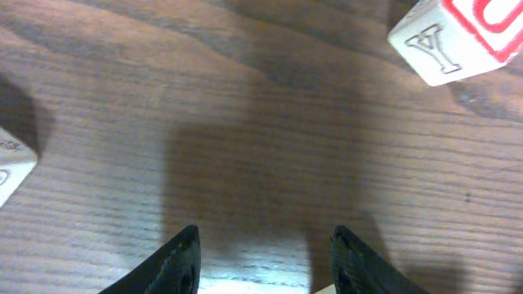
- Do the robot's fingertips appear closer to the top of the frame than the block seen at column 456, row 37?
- no
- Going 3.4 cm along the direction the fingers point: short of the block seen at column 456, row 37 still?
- no
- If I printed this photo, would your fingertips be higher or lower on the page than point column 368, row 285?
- higher
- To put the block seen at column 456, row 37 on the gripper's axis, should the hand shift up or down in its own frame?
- up
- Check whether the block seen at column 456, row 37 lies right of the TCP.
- yes
